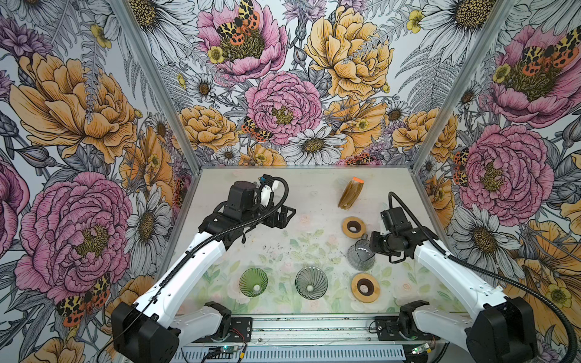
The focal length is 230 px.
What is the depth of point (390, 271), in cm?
87.4
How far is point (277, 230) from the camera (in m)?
0.999
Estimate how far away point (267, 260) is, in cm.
91.2
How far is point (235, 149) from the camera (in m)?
1.206
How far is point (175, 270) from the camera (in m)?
0.441
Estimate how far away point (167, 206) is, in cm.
101.0
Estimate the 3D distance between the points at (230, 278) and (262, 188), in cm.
43.0
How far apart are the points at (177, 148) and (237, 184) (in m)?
0.695
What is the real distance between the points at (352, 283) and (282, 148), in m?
0.719
